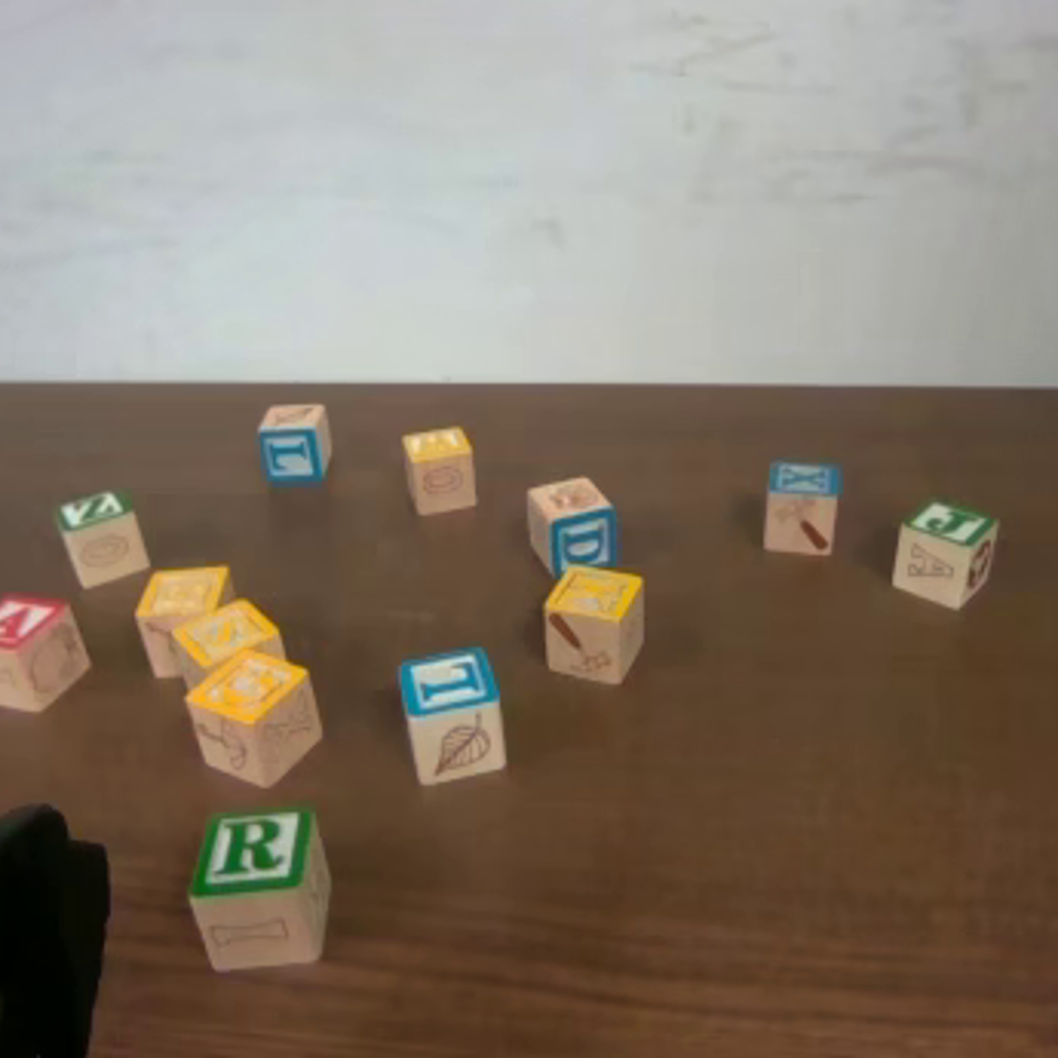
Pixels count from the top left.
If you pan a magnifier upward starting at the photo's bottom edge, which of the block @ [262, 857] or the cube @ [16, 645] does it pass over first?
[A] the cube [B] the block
B
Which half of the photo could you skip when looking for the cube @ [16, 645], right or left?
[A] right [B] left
A
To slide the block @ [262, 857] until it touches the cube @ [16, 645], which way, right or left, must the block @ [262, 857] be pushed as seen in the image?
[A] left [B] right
A
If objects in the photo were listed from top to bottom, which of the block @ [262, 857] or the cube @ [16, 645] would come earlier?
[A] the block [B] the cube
B
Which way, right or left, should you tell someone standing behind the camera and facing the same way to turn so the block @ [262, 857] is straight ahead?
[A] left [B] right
A
